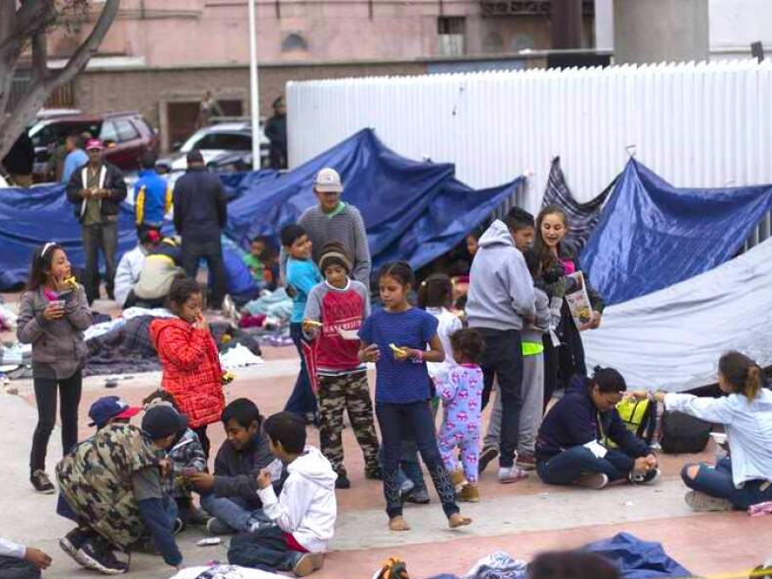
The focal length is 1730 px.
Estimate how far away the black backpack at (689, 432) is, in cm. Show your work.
Edges: (660, 430), (713, 430)
Physical size ≈ 36.6 cm
Size in the image = 713 - 660 = 53 px
Distance = focal length * physical size / size in the image = 1730 * 36.6 / 53 = 1194.7 cm
